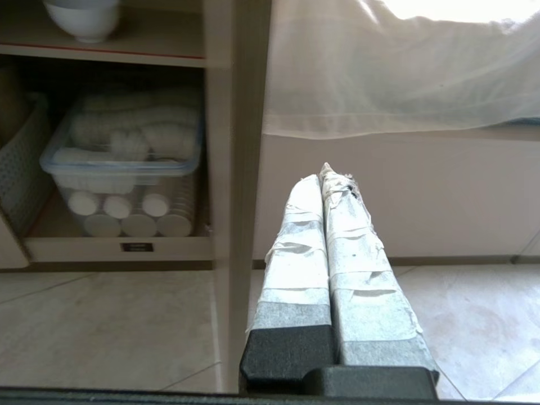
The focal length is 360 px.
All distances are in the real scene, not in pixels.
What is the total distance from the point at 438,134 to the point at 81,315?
2.832ft

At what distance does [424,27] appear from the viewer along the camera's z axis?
613 millimetres

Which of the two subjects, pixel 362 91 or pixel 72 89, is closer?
pixel 362 91

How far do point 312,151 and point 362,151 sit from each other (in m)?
0.102

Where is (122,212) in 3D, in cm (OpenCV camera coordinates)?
(-33.3, 2.4, 83.7)

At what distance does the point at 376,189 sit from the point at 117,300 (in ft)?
2.129

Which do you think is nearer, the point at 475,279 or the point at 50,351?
the point at 50,351

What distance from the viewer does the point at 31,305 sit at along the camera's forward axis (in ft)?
2.751

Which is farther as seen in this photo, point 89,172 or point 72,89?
point 72,89

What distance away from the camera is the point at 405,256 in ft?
3.164

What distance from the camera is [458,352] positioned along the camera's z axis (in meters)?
0.814

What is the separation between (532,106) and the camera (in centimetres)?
70.3

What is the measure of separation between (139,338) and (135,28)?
651 millimetres

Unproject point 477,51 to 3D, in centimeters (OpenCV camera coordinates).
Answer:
(38.5, -28.0, 64.3)

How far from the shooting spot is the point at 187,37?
0.740m

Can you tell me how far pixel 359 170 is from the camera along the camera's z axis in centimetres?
74.7

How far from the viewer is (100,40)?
675 millimetres

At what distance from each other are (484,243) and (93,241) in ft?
3.235

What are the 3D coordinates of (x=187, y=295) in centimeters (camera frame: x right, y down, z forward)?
(-19.8, 22.5, 88.6)

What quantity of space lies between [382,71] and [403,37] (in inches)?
2.54

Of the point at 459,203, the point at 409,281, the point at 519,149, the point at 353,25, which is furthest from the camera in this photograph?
the point at 409,281

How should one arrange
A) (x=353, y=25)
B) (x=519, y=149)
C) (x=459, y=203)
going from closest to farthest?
(x=353, y=25) < (x=519, y=149) < (x=459, y=203)

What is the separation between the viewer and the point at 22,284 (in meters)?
0.876
